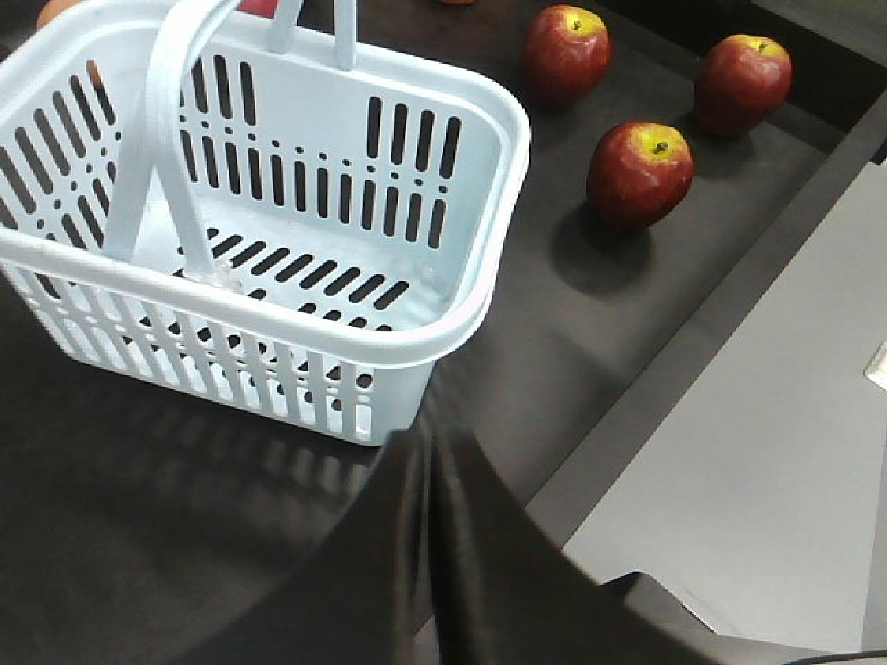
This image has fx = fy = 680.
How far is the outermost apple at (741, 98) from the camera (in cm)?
56.6
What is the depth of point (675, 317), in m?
0.498
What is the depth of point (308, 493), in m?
0.389
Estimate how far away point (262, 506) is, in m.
0.383
